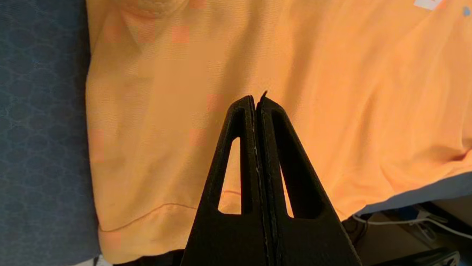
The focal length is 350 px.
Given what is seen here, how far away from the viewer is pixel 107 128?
0.426ft

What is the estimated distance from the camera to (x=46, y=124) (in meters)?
0.13

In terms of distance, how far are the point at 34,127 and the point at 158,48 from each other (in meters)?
0.06

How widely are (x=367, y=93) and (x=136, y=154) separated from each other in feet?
0.43

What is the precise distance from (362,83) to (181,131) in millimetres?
105

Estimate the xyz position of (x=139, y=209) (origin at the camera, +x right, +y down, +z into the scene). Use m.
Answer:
(-0.045, 0.035, 0.161)

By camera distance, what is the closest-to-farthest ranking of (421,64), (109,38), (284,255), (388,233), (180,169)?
(284,255) → (109,38) → (180,169) → (421,64) → (388,233)

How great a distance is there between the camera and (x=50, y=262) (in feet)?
0.57

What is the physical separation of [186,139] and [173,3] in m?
0.06

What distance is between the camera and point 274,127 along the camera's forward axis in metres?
0.11

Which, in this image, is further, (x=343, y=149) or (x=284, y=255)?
(x=343, y=149)

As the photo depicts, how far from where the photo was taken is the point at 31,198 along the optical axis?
0.468ft

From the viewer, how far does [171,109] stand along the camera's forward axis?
0.14m

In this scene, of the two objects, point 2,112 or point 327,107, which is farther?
point 327,107

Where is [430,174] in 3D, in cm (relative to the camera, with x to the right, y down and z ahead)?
(16.0, 3.5, 29.3)

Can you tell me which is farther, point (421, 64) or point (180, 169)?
point (421, 64)

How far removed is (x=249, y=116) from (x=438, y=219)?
56.19 inches

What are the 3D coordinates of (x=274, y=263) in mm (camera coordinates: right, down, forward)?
(8, 28, 76)

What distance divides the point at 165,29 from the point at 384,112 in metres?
0.15

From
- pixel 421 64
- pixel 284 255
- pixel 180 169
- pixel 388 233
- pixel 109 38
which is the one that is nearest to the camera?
pixel 284 255

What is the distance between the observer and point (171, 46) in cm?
12.5

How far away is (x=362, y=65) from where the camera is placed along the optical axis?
7.34 inches

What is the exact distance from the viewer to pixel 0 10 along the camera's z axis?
0.10 m
